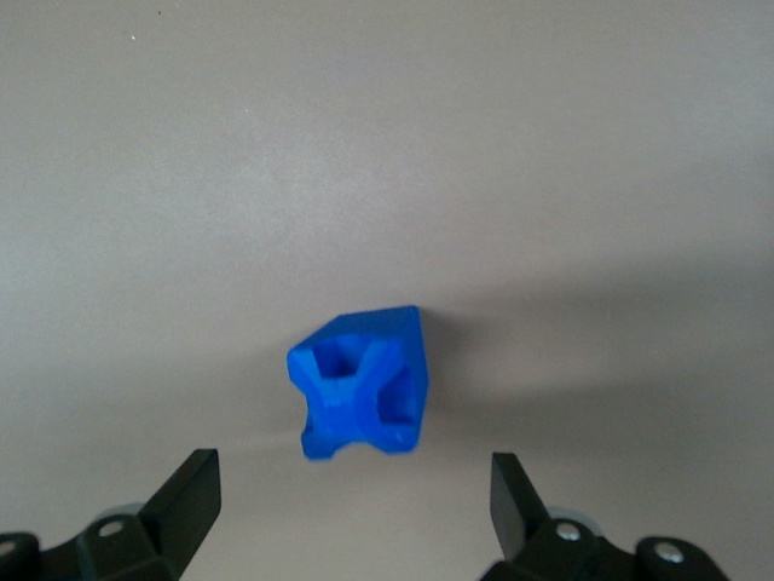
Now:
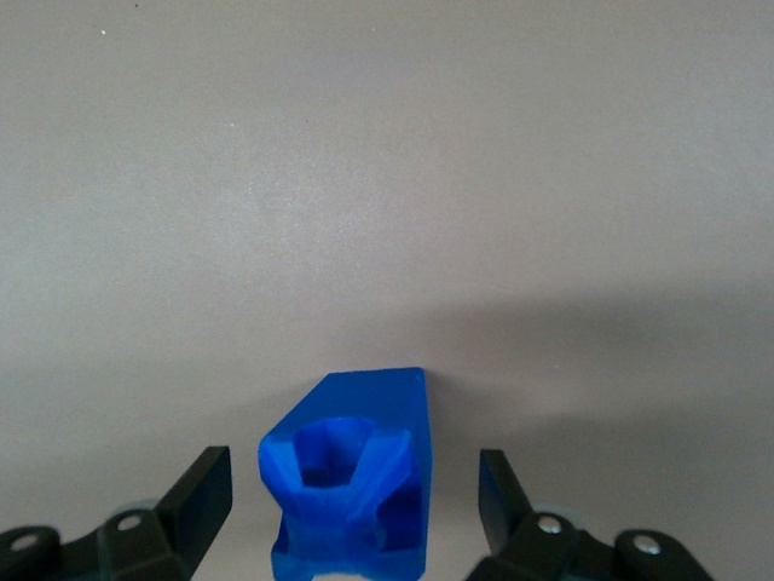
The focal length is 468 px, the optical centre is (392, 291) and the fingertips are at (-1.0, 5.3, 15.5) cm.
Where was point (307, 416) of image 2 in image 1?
[322, 336]
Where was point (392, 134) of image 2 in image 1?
[381, 111]
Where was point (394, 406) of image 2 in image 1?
[391, 325]
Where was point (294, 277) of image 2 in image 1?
[306, 236]
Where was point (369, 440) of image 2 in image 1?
[370, 344]
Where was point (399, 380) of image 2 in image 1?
[396, 312]
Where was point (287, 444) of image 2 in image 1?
[308, 353]
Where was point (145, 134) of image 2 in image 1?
[174, 123]
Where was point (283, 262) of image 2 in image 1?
[296, 223]
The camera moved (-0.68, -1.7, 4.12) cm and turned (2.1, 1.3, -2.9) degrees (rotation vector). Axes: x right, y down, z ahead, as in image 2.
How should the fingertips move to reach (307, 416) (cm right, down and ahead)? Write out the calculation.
Same point in image 1: (322, 336)
Lens distortion: small
Without the rotation = (322, 336) rotated by (-2.1, -1.3, 2.9) degrees = (308, 350)
Shift in y = 350 - 416 = -66 px
Pixels from centre = 350 - 291 = 59 px
Depth = (focal length * move down - pixels from centre * move ahead) / shift = (468 * (-1.7) - 59 * 4.12) / (-66) = (-795.6 - 243.08) / (-66) = -1038.68 / (-66) = 15.7 cm
Right of the camera = (x - centre x) * depth / focal length = (307 - 392) * 15.7 / 468 = -2.9 cm
Down from the camera = (y - centre y) * depth / focal length = (416 - 291) * 15.7 / 468 = 4.2 cm
Offset = (right, down, depth) - fingertips = (-2.9, 4.2, 15.7) - (-1.0, 5.3, 15.5) = (-1.9, -1.1, 0.2) cm
Would closing now pinch that exact spot? maybe
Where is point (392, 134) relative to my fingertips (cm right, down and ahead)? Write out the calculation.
Same point in image 1: (381, 111)
Lens distortion: small
Without the rotation = (381, 111) rotated by (-2.1, -1.3, 2.9) degrees = (379, 130)
Shift in x = 379 - 392 = -13 px
Pixels from centre = 379 - 392 = -13 px
Depth = (focal length * move right - pixels from centre * move ahead) / shift = (468 * (-0.68) - (-13) * 4.12) / (-13) = (-318.24 - (-53.56)) / (-13) = -264.68 / (-13) = 20.4 cm
Right of the camera = (x - centre x) * depth / focal length = (392 - 392) * 20.4 / 468 = 0.0 cm
Down from the camera = (y - centre y) * depth / focal length = (134 - 291) * 20.4 / 468 = -6.8 cm
Offset = (right, down, depth) - fingertips = (0.0, -6.8, 20.4) - (-1.0, 5.3, 15.5) = (1.0, -12.1, 4.9) cm
Would closing now pinch that exact spot? no
